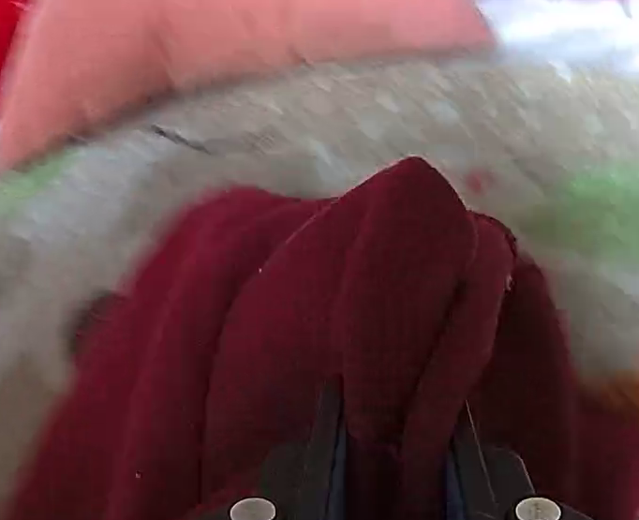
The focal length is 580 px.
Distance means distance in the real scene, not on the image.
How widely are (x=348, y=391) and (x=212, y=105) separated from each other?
1.143ft

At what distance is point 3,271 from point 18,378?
0.336 ft

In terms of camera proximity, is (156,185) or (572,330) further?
(156,185)

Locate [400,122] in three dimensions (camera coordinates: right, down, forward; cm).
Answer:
(4.9, -8.5, 34.8)

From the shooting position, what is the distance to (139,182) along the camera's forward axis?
36.8 cm

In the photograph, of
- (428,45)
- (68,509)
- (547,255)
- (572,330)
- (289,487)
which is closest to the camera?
(289,487)

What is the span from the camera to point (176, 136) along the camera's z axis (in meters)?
0.398

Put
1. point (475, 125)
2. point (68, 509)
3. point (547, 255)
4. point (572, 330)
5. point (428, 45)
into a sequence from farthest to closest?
1. point (428, 45)
2. point (475, 125)
3. point (547, 255)
4. point (572, 330)
5. point (68, 509)

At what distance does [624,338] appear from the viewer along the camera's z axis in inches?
8.02

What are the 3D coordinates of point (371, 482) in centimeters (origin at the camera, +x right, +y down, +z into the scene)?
(0.9, 4.0, 9.7)

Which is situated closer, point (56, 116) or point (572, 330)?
point (572, 330)

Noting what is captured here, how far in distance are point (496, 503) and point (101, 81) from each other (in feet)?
1.333

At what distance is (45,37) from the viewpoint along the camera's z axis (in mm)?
388

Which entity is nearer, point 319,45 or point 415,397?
point 415,397

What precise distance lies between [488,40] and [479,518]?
1.210 feet

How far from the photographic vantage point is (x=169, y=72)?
1.323ft

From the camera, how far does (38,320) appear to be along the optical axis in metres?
0.308

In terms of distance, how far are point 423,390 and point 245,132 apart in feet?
1.006

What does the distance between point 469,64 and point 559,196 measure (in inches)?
5.87

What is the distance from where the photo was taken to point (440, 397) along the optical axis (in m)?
0.099

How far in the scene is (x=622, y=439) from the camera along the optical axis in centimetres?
17.2

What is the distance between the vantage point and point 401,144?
33.3cm

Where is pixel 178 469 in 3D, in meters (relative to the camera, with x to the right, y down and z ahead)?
(-0.043, 0.062, 0.161)
